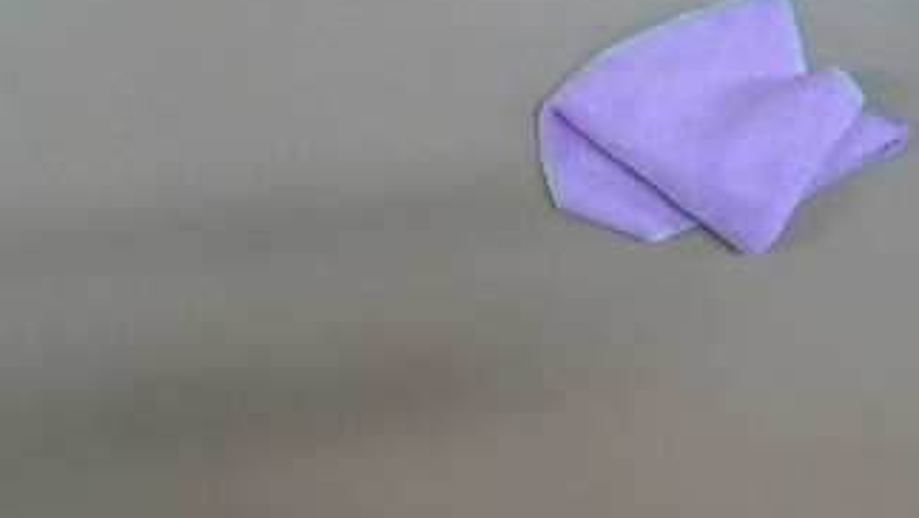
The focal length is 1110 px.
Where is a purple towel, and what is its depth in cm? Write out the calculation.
Position in the image: (698, 123)
Edges: (592, 218), (804, 59)
Size in the image = sqrt((804 - 592)**2 + (218 - 59)**2) = 265 px
Physical size ~ 14.3 cm
Depth = focal length * physical size / size in the image = 1110 * 14.3 / 265 = 59.9 cm
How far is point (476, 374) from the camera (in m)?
0.634
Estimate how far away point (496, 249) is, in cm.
61.9
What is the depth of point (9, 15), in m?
0.596
